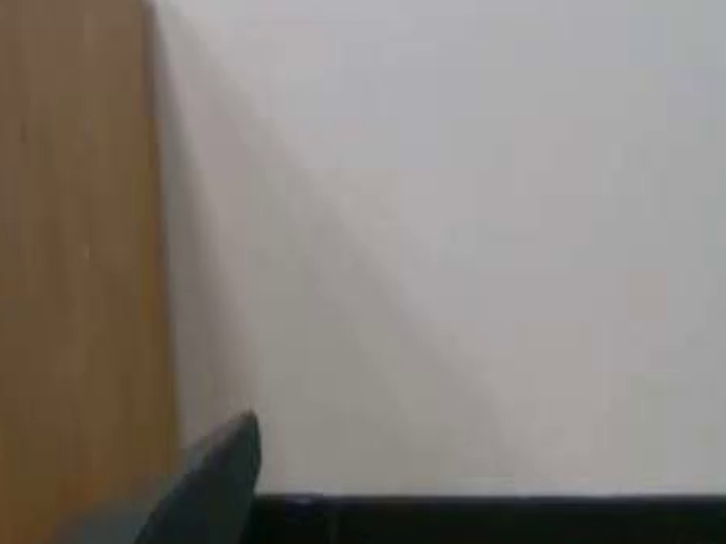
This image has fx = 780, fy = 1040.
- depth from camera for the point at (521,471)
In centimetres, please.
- 79.8 cm
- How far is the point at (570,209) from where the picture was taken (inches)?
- 29.2 in
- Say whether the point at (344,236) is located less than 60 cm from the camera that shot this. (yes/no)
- No
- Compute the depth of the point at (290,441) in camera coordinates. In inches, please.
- 32.4 in
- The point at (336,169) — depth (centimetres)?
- 76.6 cm
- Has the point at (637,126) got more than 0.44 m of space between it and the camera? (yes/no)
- Yes
